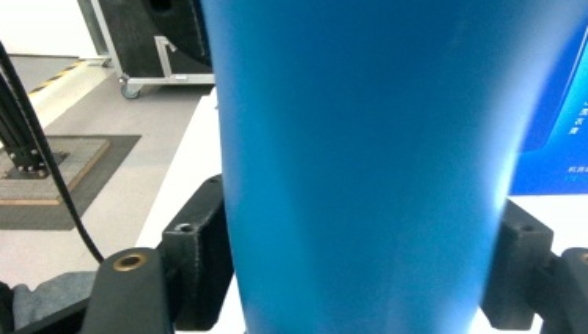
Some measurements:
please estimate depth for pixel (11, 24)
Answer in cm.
About 226.4 cm from the camera.
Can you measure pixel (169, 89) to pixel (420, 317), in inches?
It's about 80.7 in.
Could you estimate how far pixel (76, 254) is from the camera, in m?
Looks like 1.010 m.
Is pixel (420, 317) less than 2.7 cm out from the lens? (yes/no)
No.
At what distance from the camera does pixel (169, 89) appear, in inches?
Looks like 75.9 in.
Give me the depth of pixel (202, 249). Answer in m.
0.074 m, roughly.
